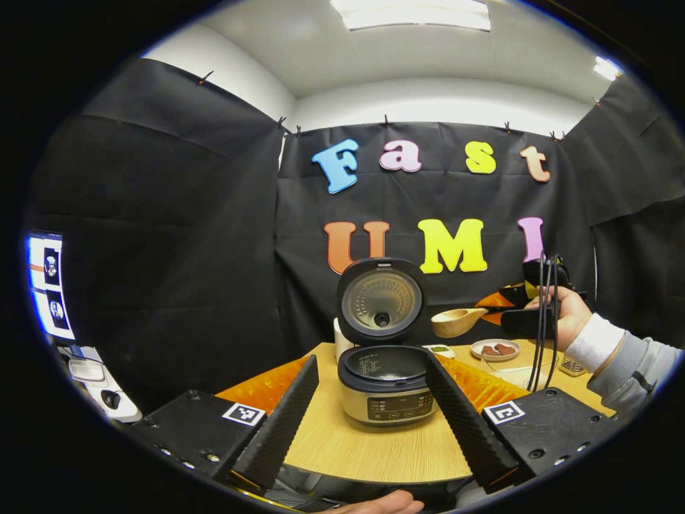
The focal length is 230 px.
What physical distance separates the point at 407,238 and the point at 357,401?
0.894 m

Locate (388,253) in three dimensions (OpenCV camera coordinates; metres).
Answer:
(0.222, -0.022, 1.084)

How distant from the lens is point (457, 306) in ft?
3.152

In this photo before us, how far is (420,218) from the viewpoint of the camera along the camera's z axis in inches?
42.25

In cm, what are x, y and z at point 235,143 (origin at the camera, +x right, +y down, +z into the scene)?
(-53.6, -60.4, 87.8)

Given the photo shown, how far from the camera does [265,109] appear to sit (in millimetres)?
1475

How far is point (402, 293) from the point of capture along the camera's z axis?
523 mm

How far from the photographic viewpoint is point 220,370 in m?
0.769

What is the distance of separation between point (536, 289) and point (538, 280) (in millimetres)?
15

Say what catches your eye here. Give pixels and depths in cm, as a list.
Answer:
- cooker (387, 382): 34.9 cm

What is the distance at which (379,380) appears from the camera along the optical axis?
0.354 metres

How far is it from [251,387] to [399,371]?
20.57 inches

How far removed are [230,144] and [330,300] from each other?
98.3 cm

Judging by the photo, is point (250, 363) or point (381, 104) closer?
point (250, 363)

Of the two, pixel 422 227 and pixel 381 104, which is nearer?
pixel 422 227

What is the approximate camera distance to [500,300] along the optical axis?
312mm

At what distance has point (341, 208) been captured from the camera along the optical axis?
3.775ft
